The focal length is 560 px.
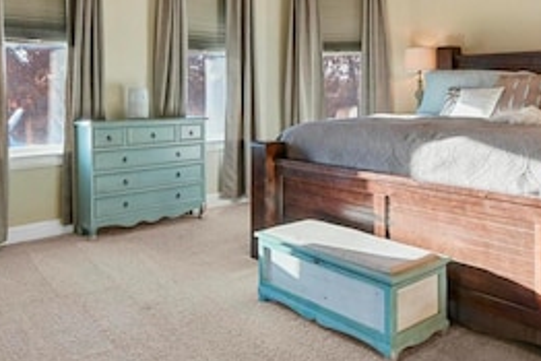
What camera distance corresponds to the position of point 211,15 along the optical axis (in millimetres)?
5098

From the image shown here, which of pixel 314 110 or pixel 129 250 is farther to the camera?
pixel 314 110

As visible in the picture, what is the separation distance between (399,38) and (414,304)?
3.64 metres

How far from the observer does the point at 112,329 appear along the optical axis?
2737 millimetres

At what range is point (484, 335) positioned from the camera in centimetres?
253

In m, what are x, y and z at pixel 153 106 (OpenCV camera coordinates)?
(-0.99, -0.66, 4.79)

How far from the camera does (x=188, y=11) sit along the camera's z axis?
495cm

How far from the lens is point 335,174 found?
312cm

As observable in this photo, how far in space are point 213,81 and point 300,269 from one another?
10.2 ft

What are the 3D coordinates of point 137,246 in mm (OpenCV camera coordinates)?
(-919, 428, 4061)

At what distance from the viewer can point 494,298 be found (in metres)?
2.42

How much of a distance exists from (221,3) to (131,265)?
8.80 ft

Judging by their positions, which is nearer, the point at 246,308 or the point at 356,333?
the point at 356,333

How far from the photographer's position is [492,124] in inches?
115

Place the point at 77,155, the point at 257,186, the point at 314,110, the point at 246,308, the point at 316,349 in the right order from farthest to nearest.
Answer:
1. the point at 314,110
2. the point at 77,155
3. the point at 257,186
4. the point at 246,308
5. the point at 316,349

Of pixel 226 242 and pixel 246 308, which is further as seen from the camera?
pixel 226 242

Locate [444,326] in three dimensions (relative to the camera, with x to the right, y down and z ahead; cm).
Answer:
(77, 62, 255)

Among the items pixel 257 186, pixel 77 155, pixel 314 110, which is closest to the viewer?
pixel 257 186

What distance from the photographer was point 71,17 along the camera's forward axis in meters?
4.17

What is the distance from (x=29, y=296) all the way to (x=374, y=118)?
2225 millimetres

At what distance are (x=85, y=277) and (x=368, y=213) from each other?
170 cm

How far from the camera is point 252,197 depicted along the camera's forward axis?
12.0 feet

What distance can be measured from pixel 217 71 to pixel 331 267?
10.8 ft
